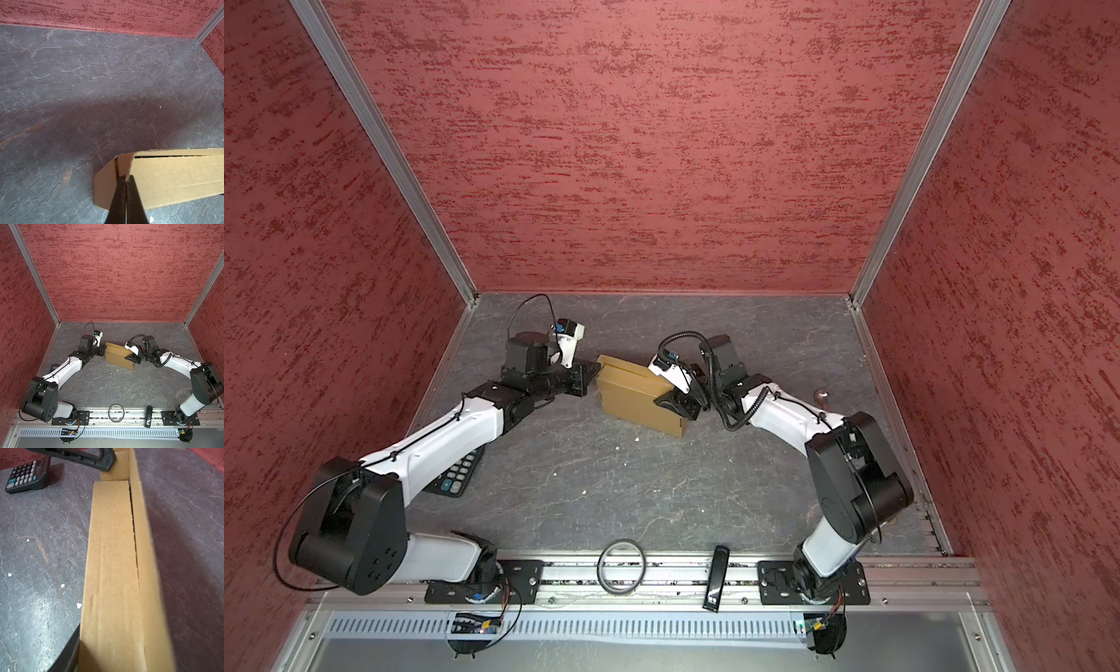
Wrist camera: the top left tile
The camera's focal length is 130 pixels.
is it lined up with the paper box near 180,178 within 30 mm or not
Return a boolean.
false
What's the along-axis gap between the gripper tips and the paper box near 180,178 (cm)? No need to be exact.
2 cm
